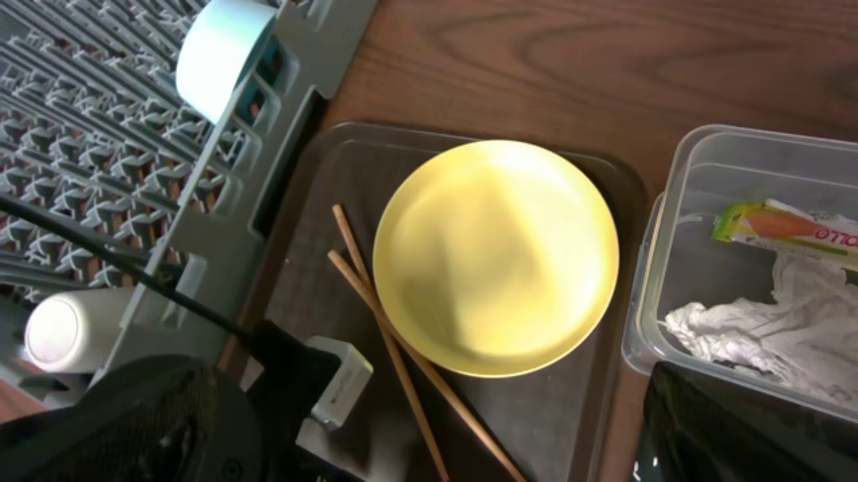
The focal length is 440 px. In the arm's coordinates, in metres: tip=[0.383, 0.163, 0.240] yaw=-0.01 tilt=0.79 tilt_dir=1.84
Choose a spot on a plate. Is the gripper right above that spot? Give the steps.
Plate: at (496, 253)
Going straight down, the gripper lands at: (513, 389)
Error right in the picture ~ -0.008 m
Error up in the picture ~ 0.103 m
Picture right, in the arm's axes = (cos(yaw), sin(yaw)) = (cos(-0.01), sin(-0.01)) = (1.000, -0.010)
Picture up, in the arm's axes = (-sin(yaw), cos(yaw)) = (0.010, 1.000)
Move = error right * picture right + error up * picture up = -0.008 * (1.000, -0.010) + 0.103 * (0.010, 1.000) = (-0.007, 0.103) m
Target = tip + move = (0.383, 0.163) + (-0.007, 0.103) = (0.376, 0.266) m
Length of the move = sqrt((-0.007)**2 + 0.103**2) = 0.103 m
Lined up (within 0.02 m)? 0.103 >= 0.02, so no
